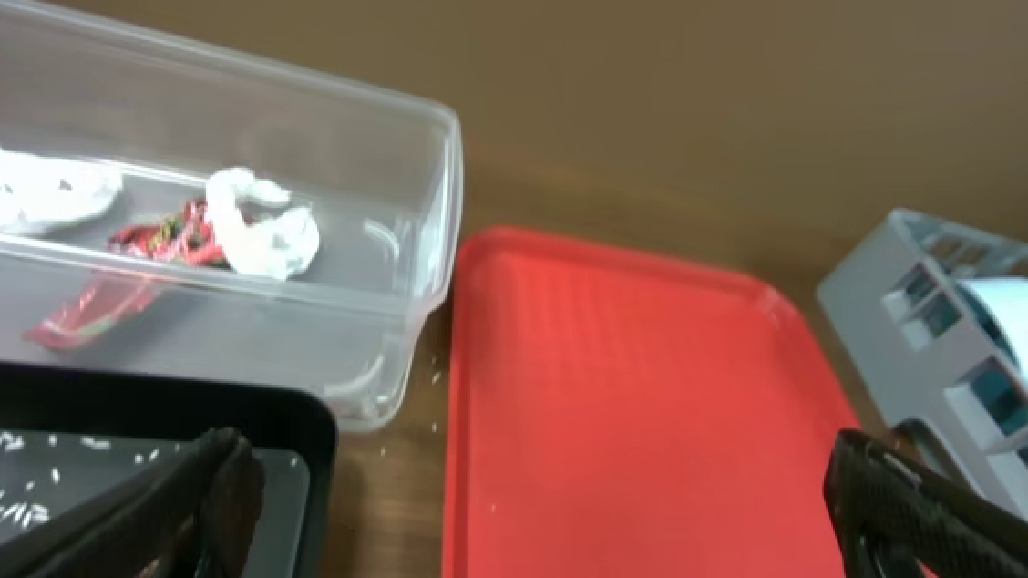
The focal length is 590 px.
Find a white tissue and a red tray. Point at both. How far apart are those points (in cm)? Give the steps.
White tissue: pixel (270, 248), depth ~ 35.6 cm
Red tray: pixel (649, 412), depth ~ 39.0 cm
Gap in the image plane ~ 25.9 cm
Depth gap = 39.0 - 35.6 = 3.4 cm
Distance = sqrt(gap in the image plane**2 + depth gap**2) = sqrt(25.9**2 + 3.4**2) = 26.1 cm
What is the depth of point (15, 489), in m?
0.248
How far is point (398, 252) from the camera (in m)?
0.422
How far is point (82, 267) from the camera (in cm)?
22.7
